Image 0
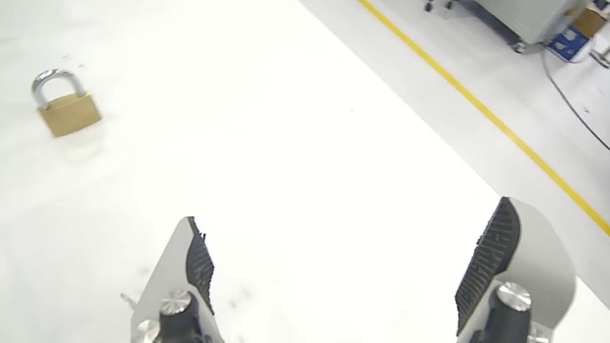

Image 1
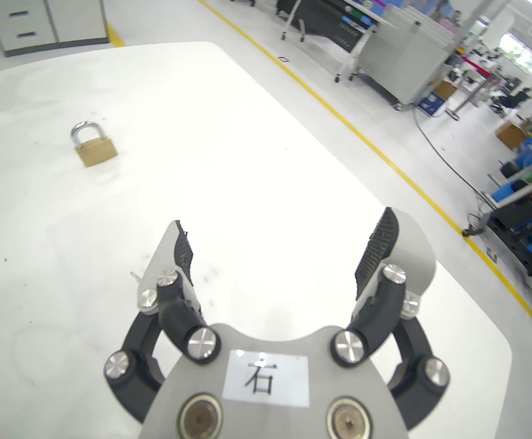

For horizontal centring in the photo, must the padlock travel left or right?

Right.

